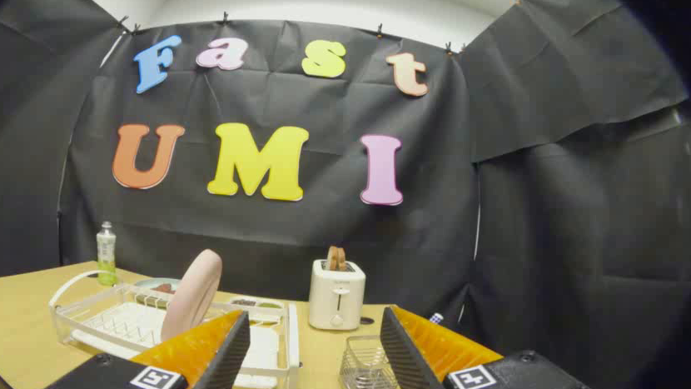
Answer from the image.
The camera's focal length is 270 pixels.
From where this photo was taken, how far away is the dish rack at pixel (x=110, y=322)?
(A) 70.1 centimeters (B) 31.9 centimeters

B

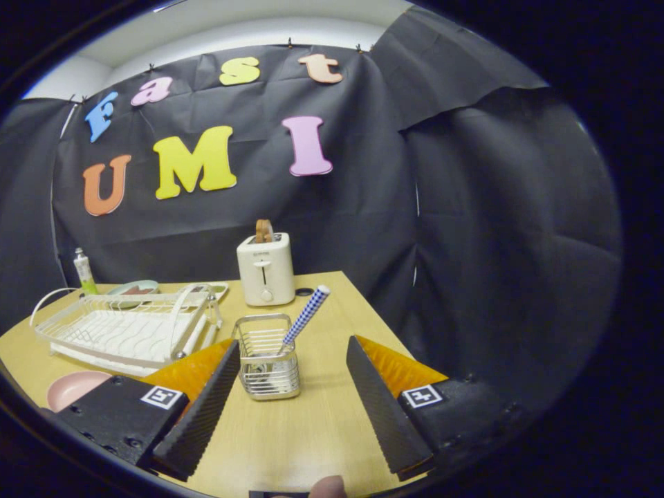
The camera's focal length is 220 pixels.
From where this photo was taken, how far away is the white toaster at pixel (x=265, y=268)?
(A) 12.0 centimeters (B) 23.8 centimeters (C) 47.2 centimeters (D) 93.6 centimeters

C

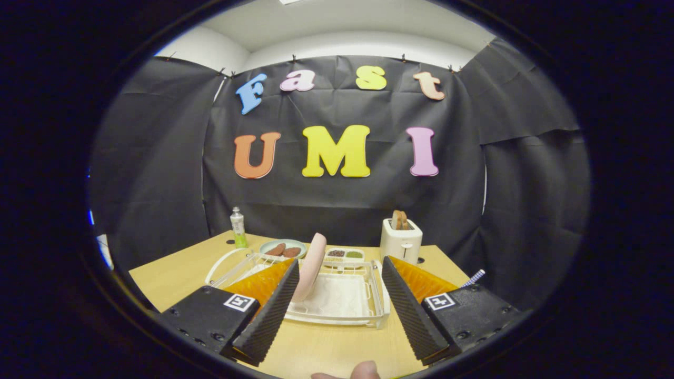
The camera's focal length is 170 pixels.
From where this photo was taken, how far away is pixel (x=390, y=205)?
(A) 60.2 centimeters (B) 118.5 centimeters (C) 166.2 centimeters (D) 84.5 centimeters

D

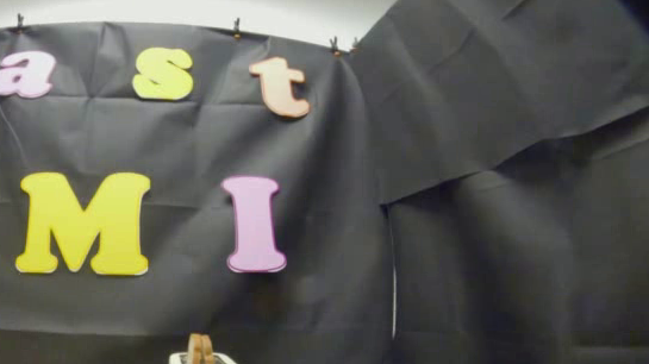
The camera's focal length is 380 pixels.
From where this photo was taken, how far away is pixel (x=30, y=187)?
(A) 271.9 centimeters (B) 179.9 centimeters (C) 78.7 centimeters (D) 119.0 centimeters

C

